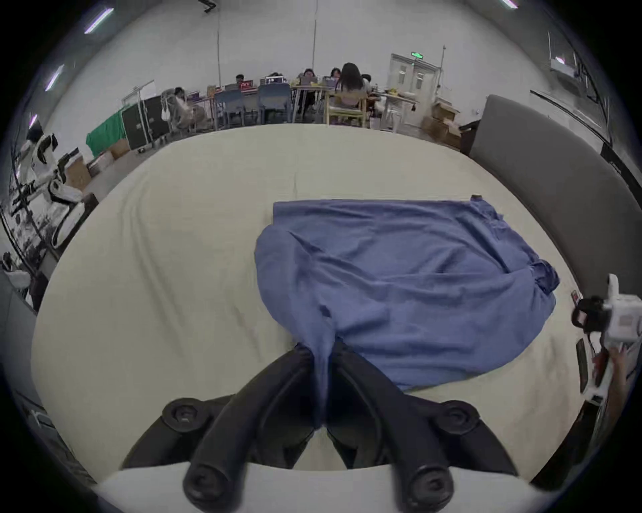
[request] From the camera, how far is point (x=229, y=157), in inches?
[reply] 21.0 inches.
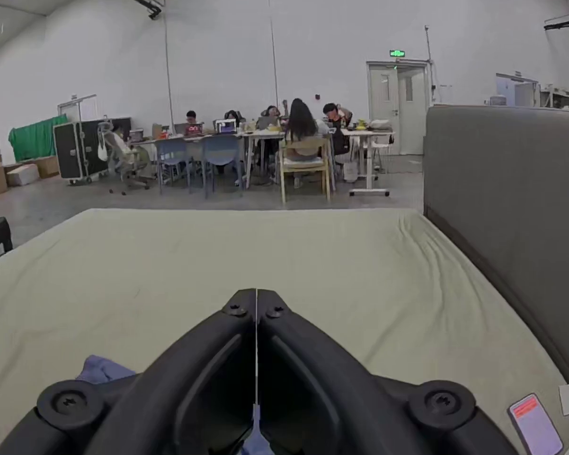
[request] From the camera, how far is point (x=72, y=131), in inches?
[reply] 153.2 inches.
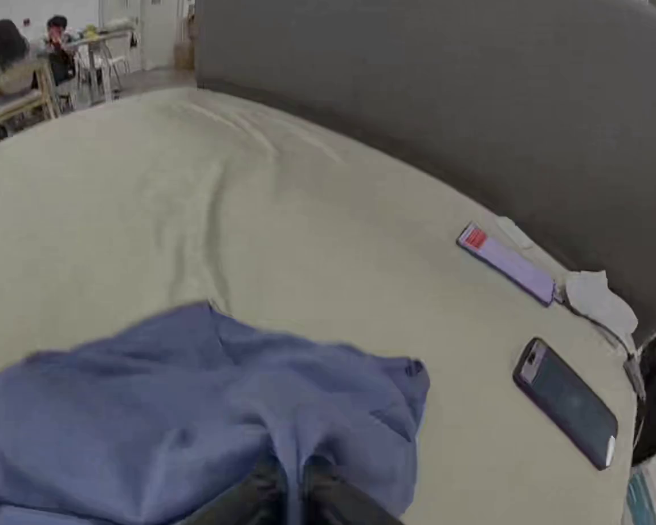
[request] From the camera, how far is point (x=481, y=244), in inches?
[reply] 18.1 inches.
